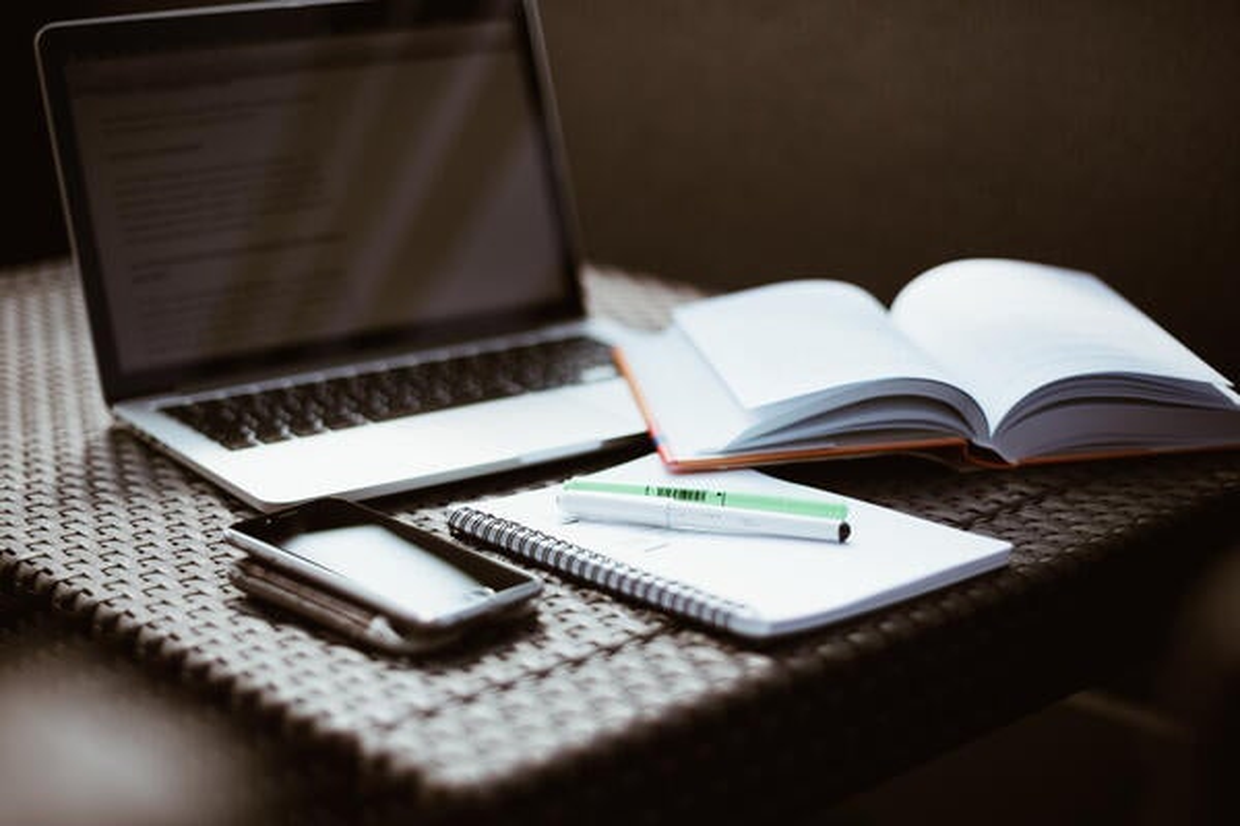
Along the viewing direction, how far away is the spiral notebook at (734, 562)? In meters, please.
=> 0.889
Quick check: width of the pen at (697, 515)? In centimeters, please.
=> 1.1
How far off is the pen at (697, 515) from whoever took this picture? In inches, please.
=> 36.2
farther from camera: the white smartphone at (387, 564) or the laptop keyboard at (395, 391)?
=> laptop keyboard
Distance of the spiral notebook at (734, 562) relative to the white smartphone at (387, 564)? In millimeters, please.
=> 142
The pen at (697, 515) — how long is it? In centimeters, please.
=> 12.6
